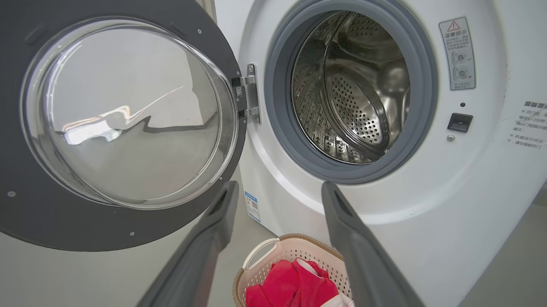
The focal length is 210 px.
Which one is less deep in the scene, the basket located at (x=265, y=251) or the spot at (x=68, y=200)? The spot at (x=68, y=200).
Compute the depth of the spot at (x=399, y=180) in camera coordinates. 34.6 centimetres.
Estimate the real-world distance between the basket located at (x=265, y=251) and the spot at (x=212, y=137). 29.4 centimetres.
Measure how far the spot at (x=399, y=180) and the spot at (x=322, y=95) are from each other. 46.8 centimetres.
From this vantage point, how far off is the spot at (x=394, y=189)? 35.8 centimetres.
Is the separation between the spot at (x=322, y=95) and the camera under 170 centimetres? Yes.
Distance of the spot at (x=319, y=258) from the lens? 49.7 centimetres.
